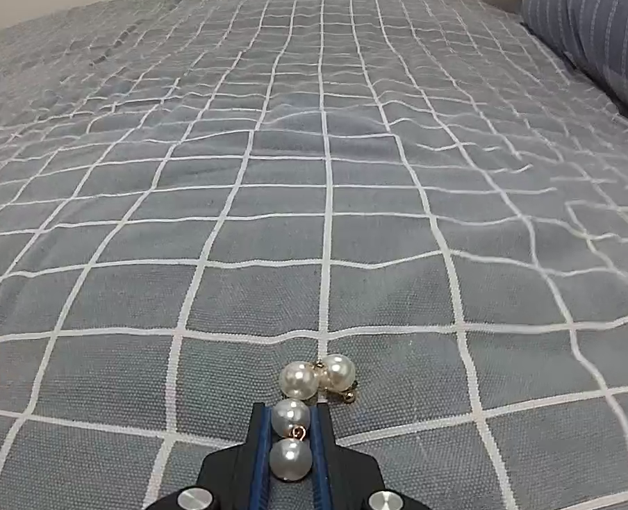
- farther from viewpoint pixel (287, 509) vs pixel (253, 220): Pixel (253, 220).
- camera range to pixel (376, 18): 65cm.
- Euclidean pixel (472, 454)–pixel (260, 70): 43cm.
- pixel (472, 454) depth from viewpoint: 10cm.
